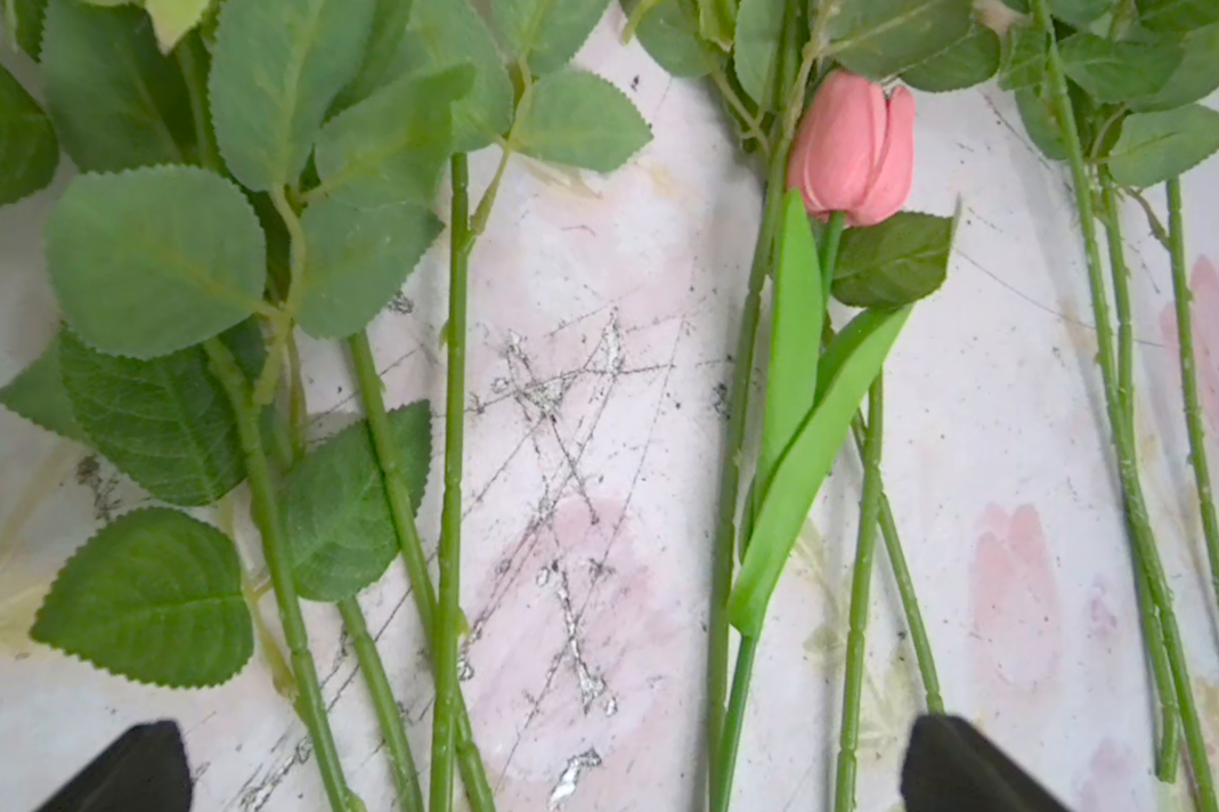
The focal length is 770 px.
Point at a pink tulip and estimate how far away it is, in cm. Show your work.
Location: (853, 151)
Edges: (797, 136), (913, 165)
Apparent size = √((913 - 797)² + (165 - 136)²) = 120 px
Real size ≈ 3.6 cm
Depth = focal length × real size / apparent size = 770 × 3.6 / 120 = 23.1 cm
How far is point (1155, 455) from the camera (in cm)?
35.4
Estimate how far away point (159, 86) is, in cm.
16.7
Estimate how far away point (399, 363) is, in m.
0.203
